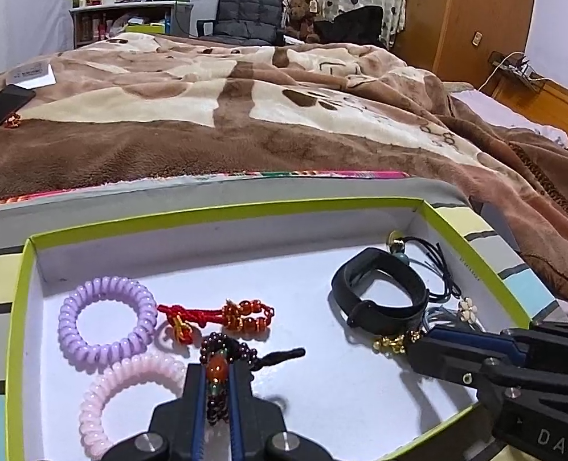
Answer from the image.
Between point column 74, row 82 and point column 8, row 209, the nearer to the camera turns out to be point column 8, row 209.
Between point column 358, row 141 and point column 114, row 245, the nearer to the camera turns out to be point column 114, row 245.
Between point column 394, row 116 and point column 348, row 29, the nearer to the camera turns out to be point column 394, row 116.
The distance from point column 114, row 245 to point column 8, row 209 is 0.12 m.
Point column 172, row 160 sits 0.42 m from the camera.
